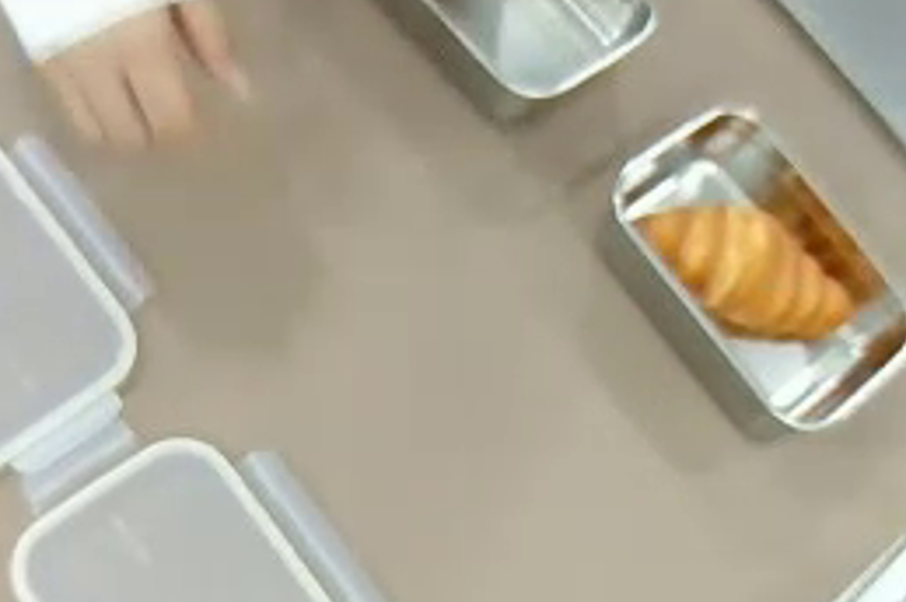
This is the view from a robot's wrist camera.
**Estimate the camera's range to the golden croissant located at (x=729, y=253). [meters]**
Approximately 0.713 meters.

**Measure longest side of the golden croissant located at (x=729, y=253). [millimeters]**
Approximately 113 millimeters.

